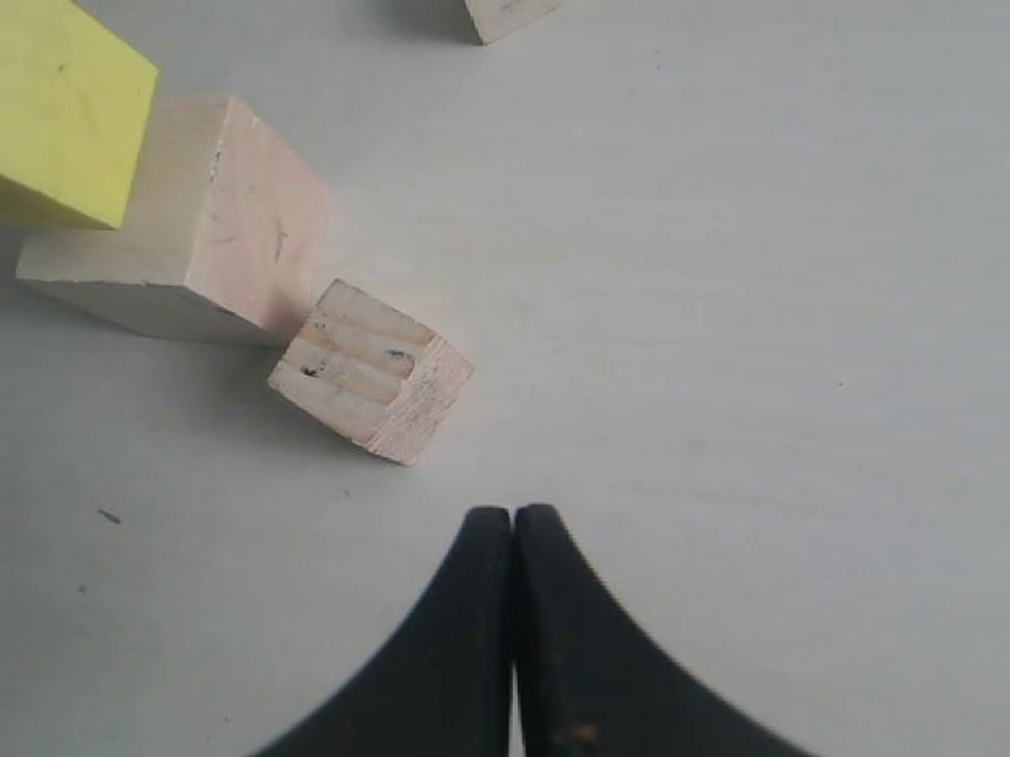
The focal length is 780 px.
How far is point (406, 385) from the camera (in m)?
0.282
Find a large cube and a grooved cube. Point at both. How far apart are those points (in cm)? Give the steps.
Large cube: pixel (190, 223), depth ≈ 28.6 cm
Grooved cube: pixel (371, 371), depth ≈ 28.5 cm
Gap in the image plane ≈ 8.6 cm
Depth gap = 28.6 - 28.5 = 0.1 cm
Straight-line distance = √(gap in the image plane² + depth gap²) = √(8.6² + 0.1²) = 8.6 cm
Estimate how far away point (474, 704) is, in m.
0.068
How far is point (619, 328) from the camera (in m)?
0.316
